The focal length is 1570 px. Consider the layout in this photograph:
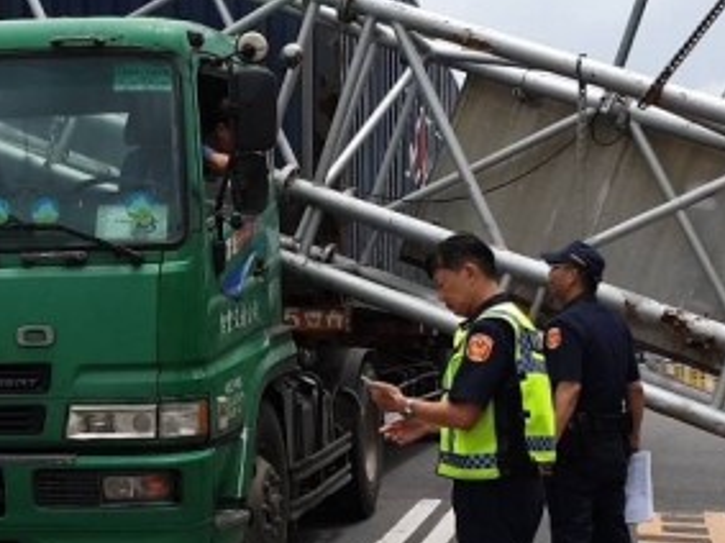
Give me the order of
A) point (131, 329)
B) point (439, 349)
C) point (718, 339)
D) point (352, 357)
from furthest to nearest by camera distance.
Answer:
point (439, 349)
point (352, 357)
point (718, 339)
point (131, 329)

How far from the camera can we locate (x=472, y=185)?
8152mm

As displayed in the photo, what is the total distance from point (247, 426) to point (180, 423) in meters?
0.81

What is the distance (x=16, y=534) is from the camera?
611 cm

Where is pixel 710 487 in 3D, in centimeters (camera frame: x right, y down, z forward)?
(299, 187, 1382)

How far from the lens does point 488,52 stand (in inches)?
311

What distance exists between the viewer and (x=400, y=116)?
10432mm

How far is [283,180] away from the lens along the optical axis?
843cm

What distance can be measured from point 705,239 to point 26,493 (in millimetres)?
3762

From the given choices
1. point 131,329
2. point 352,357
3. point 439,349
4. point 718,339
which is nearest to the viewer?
point 131,329

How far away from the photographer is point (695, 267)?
318 inches

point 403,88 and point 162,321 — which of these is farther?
point 403,88

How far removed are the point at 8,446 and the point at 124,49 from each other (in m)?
1.70

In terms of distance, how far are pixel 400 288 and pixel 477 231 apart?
74 centimetres

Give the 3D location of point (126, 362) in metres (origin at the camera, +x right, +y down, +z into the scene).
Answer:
(-0.92, 0.35, 6.03)

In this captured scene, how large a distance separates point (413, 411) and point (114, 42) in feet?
7.61

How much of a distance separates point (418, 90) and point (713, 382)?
2130 millimetres

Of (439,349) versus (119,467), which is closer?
(119,467)

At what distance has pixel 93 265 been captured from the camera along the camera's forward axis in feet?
19.9

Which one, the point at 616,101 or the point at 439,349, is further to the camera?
the point at 439,349

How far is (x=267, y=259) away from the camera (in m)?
7.81

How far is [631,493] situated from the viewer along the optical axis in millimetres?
6943

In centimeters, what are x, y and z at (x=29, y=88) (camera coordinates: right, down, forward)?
(-137, -75, 637)
